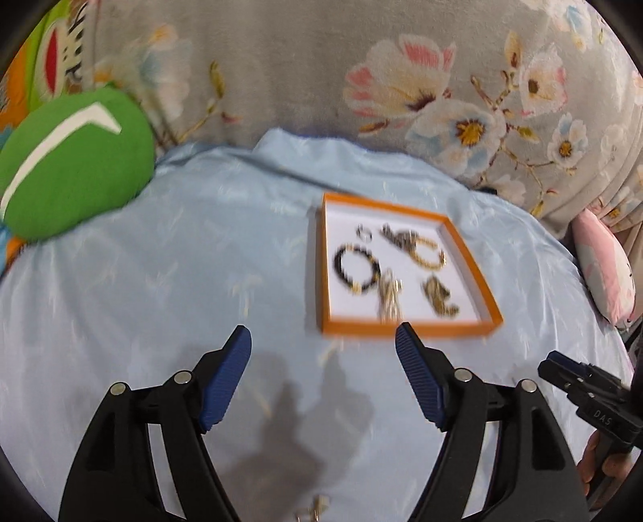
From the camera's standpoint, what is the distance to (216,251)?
0.255 metres

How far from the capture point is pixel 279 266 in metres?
0.263

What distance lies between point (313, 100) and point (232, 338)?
1.322ft

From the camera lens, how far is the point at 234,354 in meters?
0.092

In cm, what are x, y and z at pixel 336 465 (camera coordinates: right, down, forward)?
(1.1, 14.5, 12.9)

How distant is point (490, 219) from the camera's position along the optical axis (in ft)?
1.322

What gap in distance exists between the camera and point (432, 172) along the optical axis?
1.342 ft

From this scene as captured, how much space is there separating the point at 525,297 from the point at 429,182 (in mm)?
266

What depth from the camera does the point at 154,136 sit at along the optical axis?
36.4 centimetres

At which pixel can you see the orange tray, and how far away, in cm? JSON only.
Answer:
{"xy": [375, 328], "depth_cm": 20.5}

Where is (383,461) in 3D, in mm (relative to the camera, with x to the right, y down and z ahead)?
(46, 149, 134)

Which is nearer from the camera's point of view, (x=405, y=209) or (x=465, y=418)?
(x=465, y=418)

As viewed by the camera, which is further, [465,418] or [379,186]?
[379,186]

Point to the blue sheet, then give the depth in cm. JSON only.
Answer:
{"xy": [200, 249], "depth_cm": 25.2}

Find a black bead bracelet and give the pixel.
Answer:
[357,266]

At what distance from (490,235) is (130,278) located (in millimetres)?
549

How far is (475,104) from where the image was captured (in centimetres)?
32.2

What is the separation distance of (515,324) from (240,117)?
54.7 centimetres

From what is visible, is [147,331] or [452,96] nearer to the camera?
[147,331]

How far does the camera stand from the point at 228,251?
0.258 m
